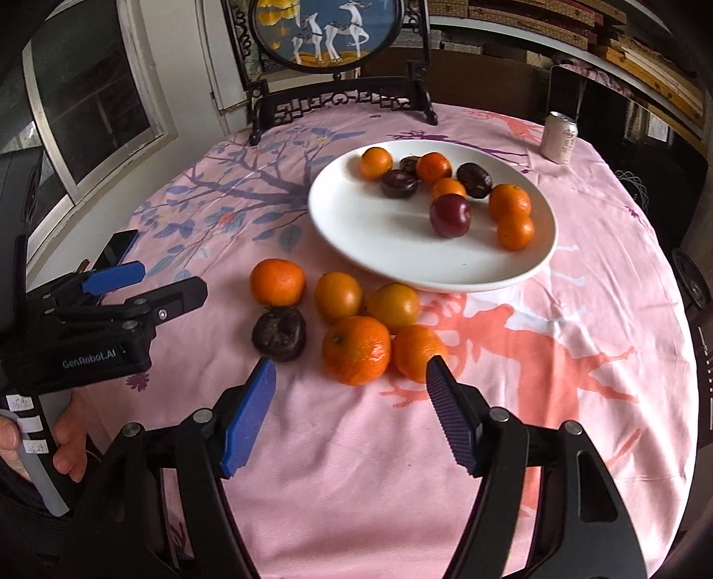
Operator: Splitting the picture with one vertical line so the dark fruit located at (280, 328) and the pale drink can located at (560, 133) land on different sides, which side gets the dark fruit located at (280, 328): right or left?
a. left
b. right
Robot: a
Operator: If the pale drink can located at (560, 133) were pushed sideways toward the image's middle, would it go left or right?
a. left
b. right
Robot: a
Operator: If this image were a map with north pointing up, which of the dark fruit located at (280, 328) or the pale drink can located at (560, 133) would lie further north?
a. the dark fruit
b. the pale drink can
Robot: b
